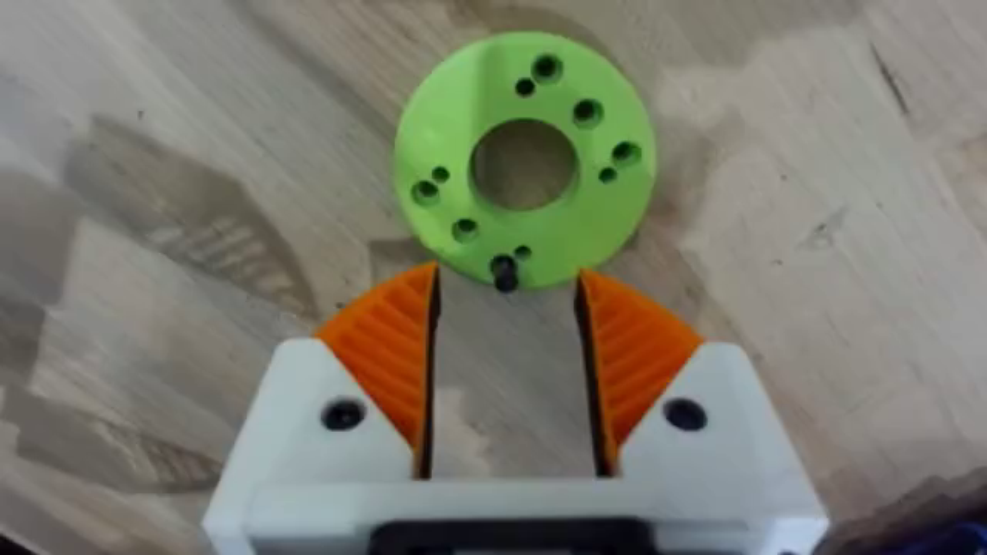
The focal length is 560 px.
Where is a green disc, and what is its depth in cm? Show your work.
Location: (526, 76)
Edge pixels: (408, 219), (639, 99)
Apparent size = sqrt((639 - 408)^2 + (219 - 99)^2) = 260 px
Real size: about 8.7 cm
Distance = focal length * real size / apparent size = 560 * 8.7 / 260 = 18.7 cm
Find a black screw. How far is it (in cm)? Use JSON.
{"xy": [501, 264], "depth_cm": 20.0}
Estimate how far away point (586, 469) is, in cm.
27.0
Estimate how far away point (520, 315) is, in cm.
23.4
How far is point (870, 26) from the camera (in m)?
0.187
